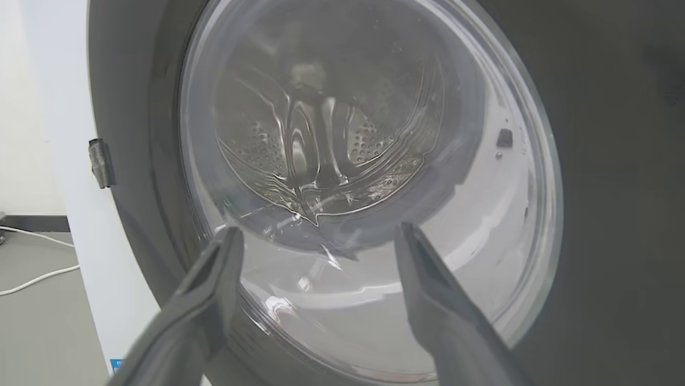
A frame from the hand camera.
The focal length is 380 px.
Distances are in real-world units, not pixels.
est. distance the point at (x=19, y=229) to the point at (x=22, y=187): 11.2cm
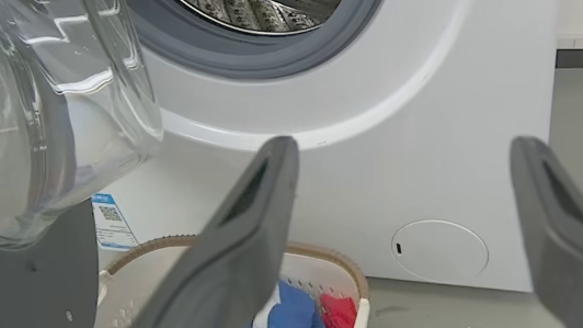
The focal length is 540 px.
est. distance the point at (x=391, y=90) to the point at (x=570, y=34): 65.4cm
